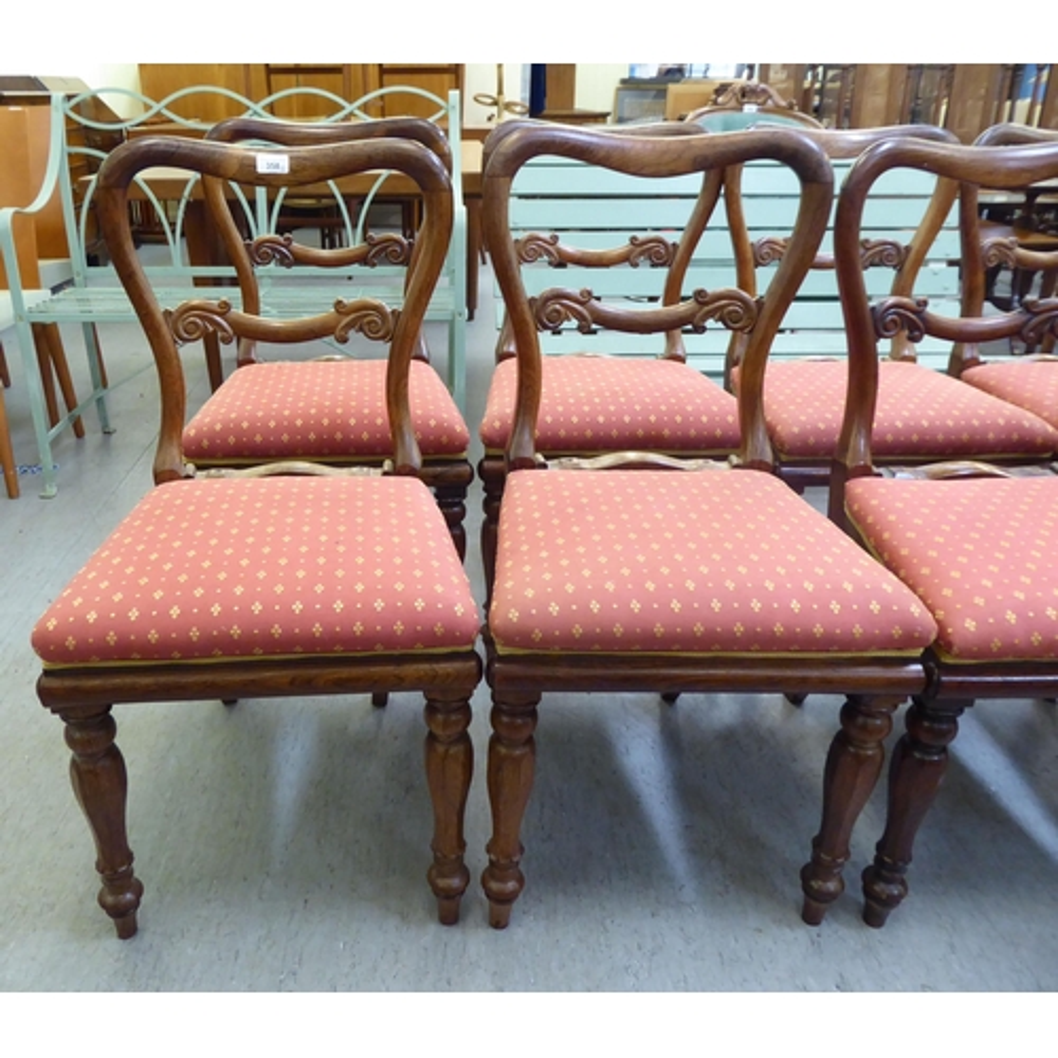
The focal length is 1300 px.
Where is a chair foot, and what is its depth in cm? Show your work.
Location: (845, 798)
Opposite edges: (809, 923), (872, 699)
Apparent size = sqrt((872 - 809)^2 + (923 - 699)^2) = 233 px
True size: about 26.0 cm
Depth = focal length * true size / apparent size = 1300 * 26.0 / 233 = 145.1 cm
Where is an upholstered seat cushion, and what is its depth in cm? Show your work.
Location: (265, 574)
Opposite edges: (49, 608), (455, 557)
Apparent size = sqrt((455 - 49)^2 + (608 - 557)^2) = 409 px
True size: about 42.5 cm
Depth = focal length * true size / apparent size = 1300 * 42.5 / 409 = 135.1 cm
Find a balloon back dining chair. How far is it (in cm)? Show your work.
Location: (673, 525)
Opposite edges: (629, 138), (819, 887)
Apparent size = sqrt((819 - 629)^2 + (887 - 138)^2) = 773 px
True size: about 82.5 cm
Depth = focal length * true size / apparent size = 1300 * 82.5 / 773 = 138.7 cm
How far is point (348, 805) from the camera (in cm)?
170.0
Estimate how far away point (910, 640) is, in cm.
135.5
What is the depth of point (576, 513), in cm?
148.3
